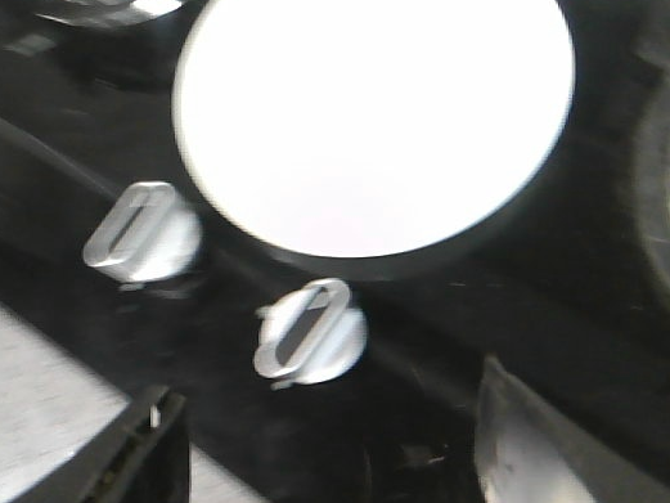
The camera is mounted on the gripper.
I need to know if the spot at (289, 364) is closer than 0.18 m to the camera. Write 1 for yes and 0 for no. 0
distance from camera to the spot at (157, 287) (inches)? The depth is 12.1 in.
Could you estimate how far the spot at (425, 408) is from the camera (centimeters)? Estimated at 26.0 cm.
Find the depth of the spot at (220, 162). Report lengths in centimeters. It's about 29.8 cm away.
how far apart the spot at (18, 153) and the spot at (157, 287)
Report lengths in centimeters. Roughly 12.3 cm in a straight line.
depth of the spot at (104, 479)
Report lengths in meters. 0.075 m or so.
